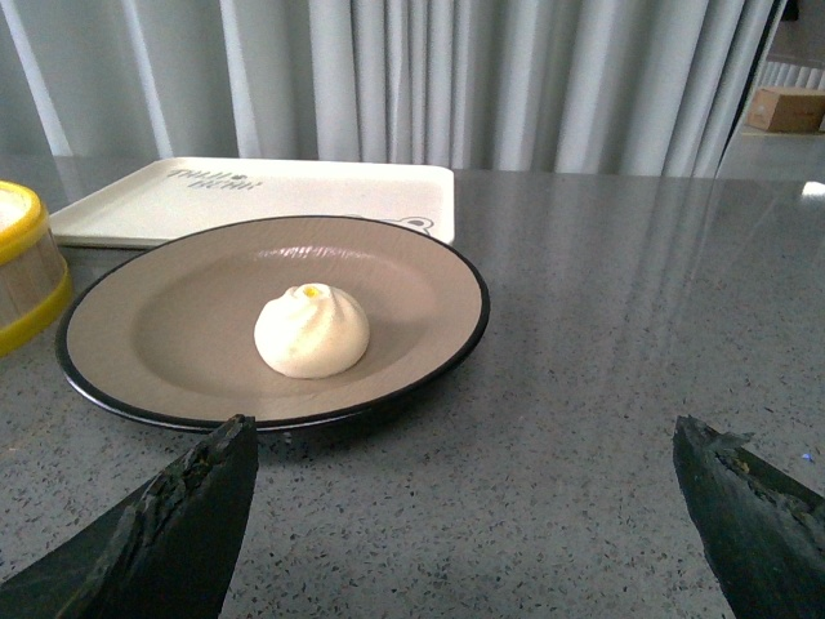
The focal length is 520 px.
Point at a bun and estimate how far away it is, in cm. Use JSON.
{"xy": [312, 330], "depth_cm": 24.6}
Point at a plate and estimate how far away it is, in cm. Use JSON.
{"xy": [156, 350], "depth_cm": 27.0}
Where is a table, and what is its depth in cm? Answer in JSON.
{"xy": [619, 324], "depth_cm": 35.6}
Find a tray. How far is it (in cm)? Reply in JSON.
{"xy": [259, 194], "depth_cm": 59.8}
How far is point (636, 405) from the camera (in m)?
0.28
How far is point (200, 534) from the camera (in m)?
0.08
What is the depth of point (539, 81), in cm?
65.3
